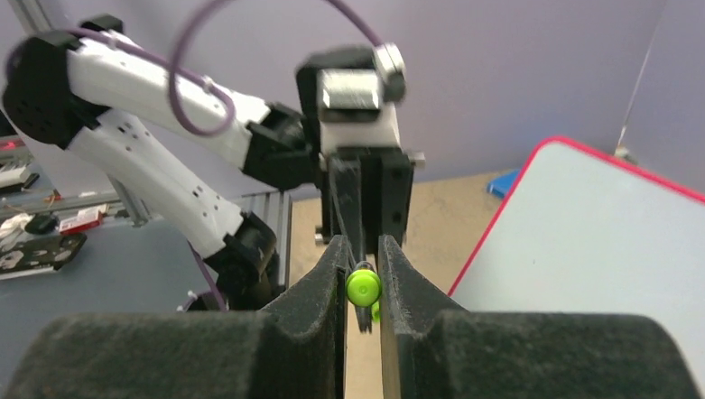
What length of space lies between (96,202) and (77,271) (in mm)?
306

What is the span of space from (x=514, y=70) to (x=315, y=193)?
0.459m

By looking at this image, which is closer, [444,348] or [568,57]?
[444,348]

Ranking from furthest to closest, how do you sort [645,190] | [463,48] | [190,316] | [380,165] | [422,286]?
[463,48], [645,190], [380,165], [422,286], [190,316]

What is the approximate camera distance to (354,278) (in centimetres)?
10.9

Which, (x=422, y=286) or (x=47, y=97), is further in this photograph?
(x=47, y=97)

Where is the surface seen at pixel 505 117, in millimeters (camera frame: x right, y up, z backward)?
(308, 165, -779)

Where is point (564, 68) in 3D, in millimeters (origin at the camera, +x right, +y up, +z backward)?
(405, 251, -729)

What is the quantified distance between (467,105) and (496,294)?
447mm

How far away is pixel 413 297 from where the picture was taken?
87 mm

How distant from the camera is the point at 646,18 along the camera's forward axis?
688 mm

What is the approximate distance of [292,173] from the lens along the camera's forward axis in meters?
0.386

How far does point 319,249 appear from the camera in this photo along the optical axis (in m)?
0.687

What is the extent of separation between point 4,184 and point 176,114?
1037mm

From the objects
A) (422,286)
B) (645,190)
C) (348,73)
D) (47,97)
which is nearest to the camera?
(422,286)

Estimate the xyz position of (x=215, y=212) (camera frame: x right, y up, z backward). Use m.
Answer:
(-0.168, -0.016, -0.490)

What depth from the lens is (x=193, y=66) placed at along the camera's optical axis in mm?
670

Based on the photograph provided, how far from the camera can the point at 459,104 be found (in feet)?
2.472

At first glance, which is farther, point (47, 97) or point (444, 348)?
point (47, 97)

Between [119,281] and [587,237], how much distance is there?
0.699 m

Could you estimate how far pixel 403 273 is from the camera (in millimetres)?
103

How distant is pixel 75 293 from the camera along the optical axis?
26.12 inches

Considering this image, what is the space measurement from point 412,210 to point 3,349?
26.51 inches
